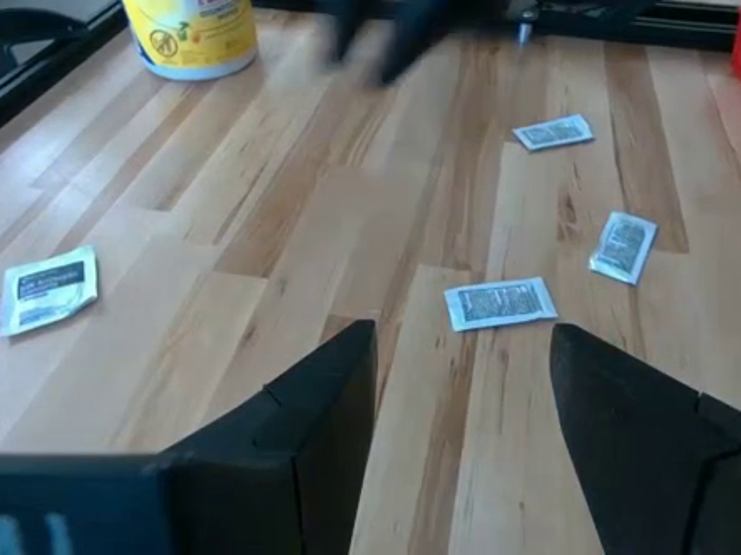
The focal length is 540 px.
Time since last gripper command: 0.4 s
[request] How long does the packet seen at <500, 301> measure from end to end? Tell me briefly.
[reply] The longest measurement of the packet seen at <500, 301> is around 6.2 cm.
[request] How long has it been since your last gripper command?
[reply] It has been 0.4 seconds since my last gripper command.
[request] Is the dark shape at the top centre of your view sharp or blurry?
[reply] Blurry
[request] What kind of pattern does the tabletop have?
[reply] It has a wood-grain pattern made of strips in lighter and darker brown tones.
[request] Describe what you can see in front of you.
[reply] Several small, flat packets with printed labels are spread out on a wooden tabletop. A yellow and white cylindrical object stands near the top left, and black gripper fingers reach in from the bottom. A blurry dark shape hangs into view at the top.
